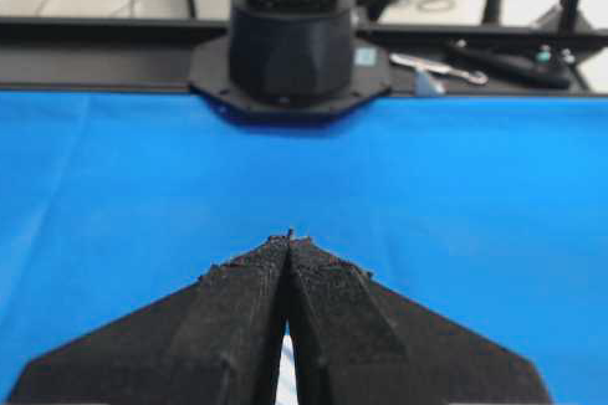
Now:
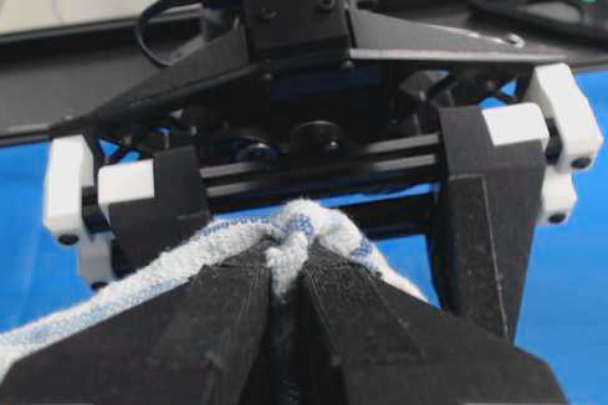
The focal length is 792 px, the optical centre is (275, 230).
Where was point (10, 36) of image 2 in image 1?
[56, 20]
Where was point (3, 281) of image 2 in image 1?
[34, 182]
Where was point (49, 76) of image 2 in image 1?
[85, 54]
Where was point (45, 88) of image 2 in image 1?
[81, 62]
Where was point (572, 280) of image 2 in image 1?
[503, 230]
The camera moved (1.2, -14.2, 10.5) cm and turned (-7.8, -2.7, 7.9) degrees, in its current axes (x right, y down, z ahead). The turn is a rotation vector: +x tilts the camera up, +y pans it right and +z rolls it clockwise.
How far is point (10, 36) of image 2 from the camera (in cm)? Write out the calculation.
Same point in image 1: (56, 20)
Lens distortion: small
Corrected for the turn = (56, 20) rotated by (7.8, 2.7, -7.9) degrees = (52, -65)
Disparity in y = -65 - 36 = -101 px
Pixels from centre = -65 - 230 = -295 px
Depth = (focal length × move down - pixels from centre × move ahead) / disparity = (792 × (-14.2) - (-295) × 10.5) / (-101) = (-11246.4 - (-3097.5)) / (-101) = -8148.9 / (-101) = 80.7 cm
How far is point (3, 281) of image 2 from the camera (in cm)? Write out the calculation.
Same point in image 1: (34, 182)
Lens distortion: small
Corrected for the turn = (34, 182) rotated by (7.8, 2.7, -7.9) degrees = (59, 105)
Disparity in y = 105 - 281 = -176 px
Pixels from centre = 105 - 230 = -125 px
Depth = (focal length × move down - pixels from centre × move ahead) / disparity = (792 × (-14.2) - (-125) × 10.5) / (-176) = (-11246.4 - (-1312.5)) / (-176) = -9933.9 / (-176) = 56.4 cm
